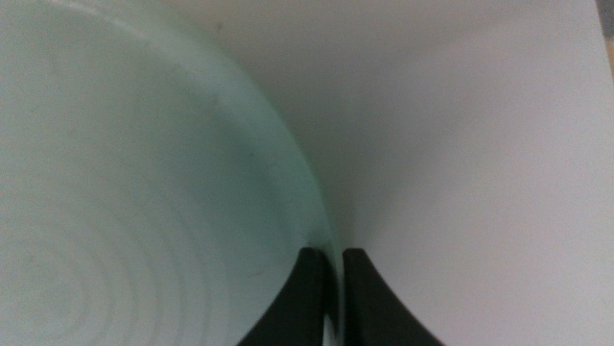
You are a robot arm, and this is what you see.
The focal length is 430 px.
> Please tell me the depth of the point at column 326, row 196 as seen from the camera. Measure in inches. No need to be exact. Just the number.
5
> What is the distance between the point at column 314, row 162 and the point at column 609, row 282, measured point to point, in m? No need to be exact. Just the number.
0.10
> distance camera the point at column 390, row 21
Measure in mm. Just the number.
115
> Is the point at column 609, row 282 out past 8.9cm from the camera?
Yes.
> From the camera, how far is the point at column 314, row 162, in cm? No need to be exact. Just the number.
12
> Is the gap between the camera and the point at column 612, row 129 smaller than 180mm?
Yes.
